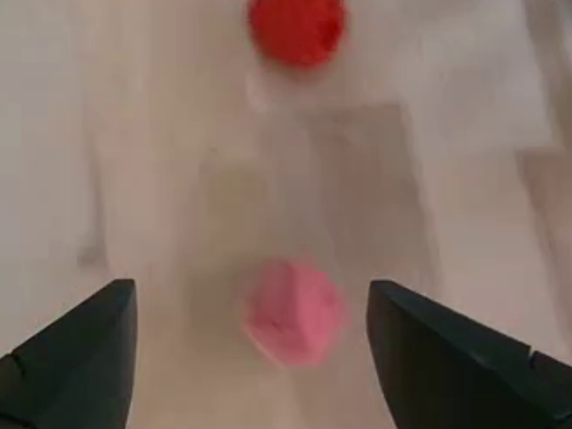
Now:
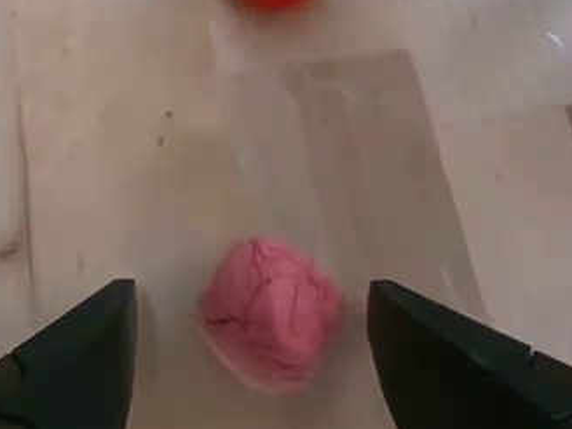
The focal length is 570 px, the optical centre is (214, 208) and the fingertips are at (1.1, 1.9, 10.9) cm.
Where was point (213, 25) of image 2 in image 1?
[249, 77]
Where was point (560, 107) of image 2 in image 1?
[511, 150]
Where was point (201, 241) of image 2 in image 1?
[238, 253]
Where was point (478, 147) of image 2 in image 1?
[449, 181]
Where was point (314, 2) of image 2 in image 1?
[330, 61]
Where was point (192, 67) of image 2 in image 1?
[232, 111]
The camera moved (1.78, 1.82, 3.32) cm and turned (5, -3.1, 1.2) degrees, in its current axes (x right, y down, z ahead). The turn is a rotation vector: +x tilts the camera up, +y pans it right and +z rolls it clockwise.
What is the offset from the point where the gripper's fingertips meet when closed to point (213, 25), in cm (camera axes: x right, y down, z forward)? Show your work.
Same point in image 1: (249, 77)
Lens distortion: small
Corrected for the turn = (249, 77) rotated by (-5, 3.1, -1.2) degrees = (277, 127)
Shift in y = 127 - 25 = 102 px
Pixels from centre = 127 - 208 = -81 px
Depth = (focal length * move down - pixels from centre * move ahead) / shift = (570 * 1.82 - (-81) * 3.32) / 102 = (1037.4 - (-268.92)) / 102 = 1306.32 / 102 = 12.8 cm
Right of the camera = (x - centre x) * depth / focal length = (213 - 214) * 12.8 / 570 = 0.0 cm
Down from the camera = (y - centre y) * depth / focal length = (25 - 208) * 12.8 / 570 = -4.1 cm
Offset = (right, down, depth) - fingertips = (0.0, -4.1, 12.8) - (1.1, 1.9, 10.9) = (-1.1, -6.0, 1.9) cm
Between the fingers? no
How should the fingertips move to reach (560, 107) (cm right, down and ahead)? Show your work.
Same point in image 1: (511, 150)
Lens distortion: small
Corrected for the turn = (511, 150) rotated by (-5, 3.1, -1.2) degrees = (549, 192)
Shift in y = 192 - 107 = 85 px
Pixels from centre = 192 - 208 = -16 px
Depth = (focal length * move down - pixels from centre * move ahead) / shift = (570 * 1.82 - (-16) * 3.32) / 85 = (1037.4 - (-53.12)) / 85 = 1090.52 / 85 = 12.8 cm
Right of the camera = (x - centre x) * depth / focal length = (560 - 214) * 12.8 / 570 = 7.8 cm
Down from the camera = (y - centre y) * depth / focal length = (107 - 208) * 12.8 / 570 = -2.3 cm
Offset = (right, down, depth) - fingertips = (7.8, -2.3, 12.8) - (1.1, 1.9, 10.9) = (6.7, -4.2, 1.9) cm
Between the fingers? no
